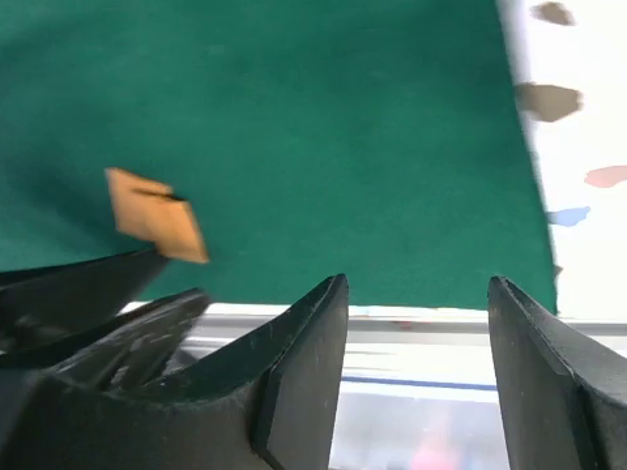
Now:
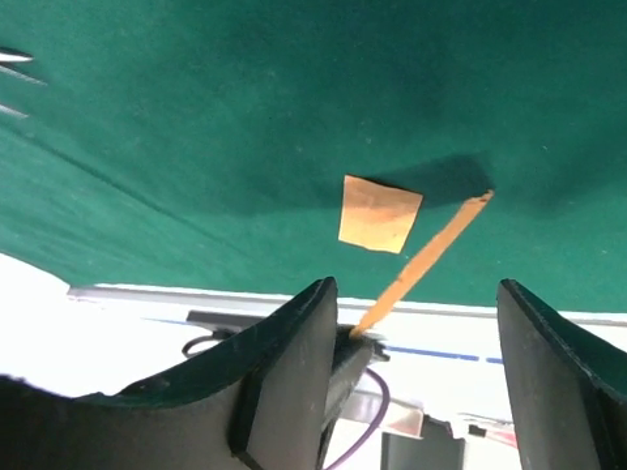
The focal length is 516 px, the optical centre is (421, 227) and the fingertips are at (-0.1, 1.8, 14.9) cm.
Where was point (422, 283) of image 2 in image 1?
[214, 284]
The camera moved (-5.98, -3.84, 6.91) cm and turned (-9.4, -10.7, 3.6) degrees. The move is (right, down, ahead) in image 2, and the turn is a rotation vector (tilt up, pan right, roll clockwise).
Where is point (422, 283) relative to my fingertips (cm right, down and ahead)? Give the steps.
In image 1: (214, 284)
Lens distortion: small
Without the rotation = (214, 284) rotated by (9.4, 10.7, -3.6) degrees = (321, 207)
Parallax in x = 321 − 422 = -101 px
Pixels from centre = 321 − 421 = -100 px
Depth = (focal length × move right − pixels from centre × move ahead) / parallax = (516 × (-5.98) − (-100) × 6.91) / (-101) = (-3085.68 − (-691)) / (-101) = -2394.68 / (-101) = 23.7 cm
Right of the camera = (x − centre x) × depth / focal length = (422 − 421) × 23.7 / 516 = 0.0 cm
Down from the camera = (y − centre y) × depth / focal length = (283 − 227) × 23.7 / 516 = 2.6 cm
Offset = (right, down, depth) − fingertips = (0.0, 2.6, 23.7) − (-0.1, 1.8, 14.9) = (0.1, 0.8, 8.8) cm
Between the fingers? no
